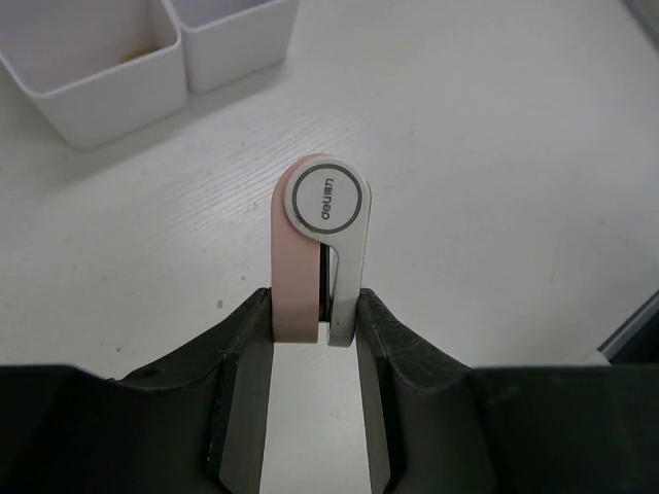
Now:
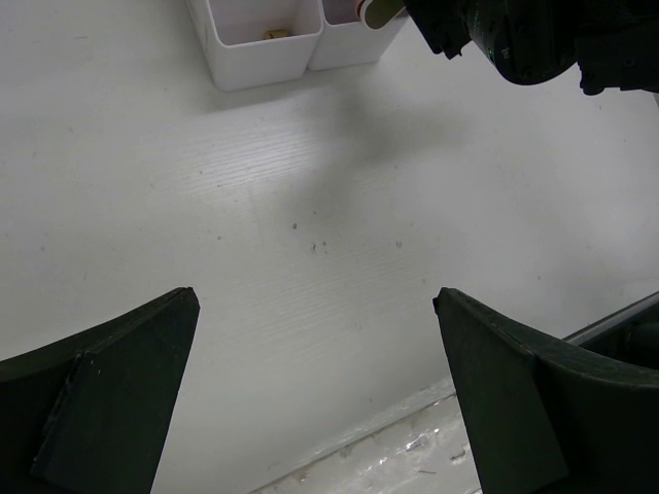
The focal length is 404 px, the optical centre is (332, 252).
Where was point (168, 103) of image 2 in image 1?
[9, 185]
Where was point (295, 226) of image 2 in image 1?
[220, 304]
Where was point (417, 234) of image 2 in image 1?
[386, 267]
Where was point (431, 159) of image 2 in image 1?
[383, 165]
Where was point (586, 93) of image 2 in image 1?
moved
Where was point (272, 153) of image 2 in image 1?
[169, 215]
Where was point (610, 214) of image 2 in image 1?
[620, 174]
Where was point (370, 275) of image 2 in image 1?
hidden
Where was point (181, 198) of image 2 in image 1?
[54, 310]
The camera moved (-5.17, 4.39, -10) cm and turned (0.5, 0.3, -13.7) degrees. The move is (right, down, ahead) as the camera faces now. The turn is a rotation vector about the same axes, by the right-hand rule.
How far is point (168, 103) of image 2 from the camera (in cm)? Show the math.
In image 1: (9, 185)
Lens distortion: small
With the camera's turn undone = (9, 185) rotated by (-0.5, -0.3, 13.7) degrees = (31, 113)
Parallax in x = 31 - 168 = -137 px
Pixels from centre = 31 - 332 = -301 px
Depth = (focal length * move right - pixels from centre * move ahead) / parallax = (404 * (-5.17) - (-301) * (-10)) / (-137) = (-2088.68 - 3010) / (-137) = -5098.68 / (-137) = 37.2 cm
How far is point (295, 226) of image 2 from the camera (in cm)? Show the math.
In image 1: (220, 304)
Lens distortion: small
With the camera's turn undone = (220, 304) rotated by (-0.5, -0.3, 13.7) degrees = (208, 279)
Parallax in x = 208 - 295 = -87 px
Pixels from centre = 208 - 332 = -124 px
Depth = (focal length * move right - pixels from centre * move ahead) / parallax = (404 * (-5.17) - (-124) * (-10)) / (-87) = (-2088.68 - 1240) / (-87) = -3328.68 / (-87) = 38.3 cm
